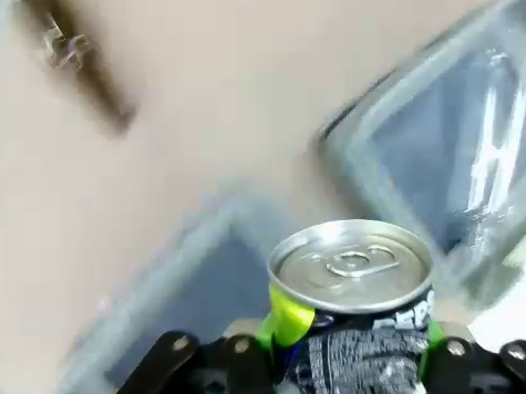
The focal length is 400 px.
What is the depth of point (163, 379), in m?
0.092
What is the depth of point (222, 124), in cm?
37.5
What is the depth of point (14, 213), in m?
0.332
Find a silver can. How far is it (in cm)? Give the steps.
Pixel: (350, 266)
Edge pixels: (269, 267), (431, 267)
Size in pixels = 431 - 269 = 162 px
Actual size ≈ 5.0 cm
Depth = focal length × actual size / size in pixels = 400 × 5.0 / 162 = 12.3 cm
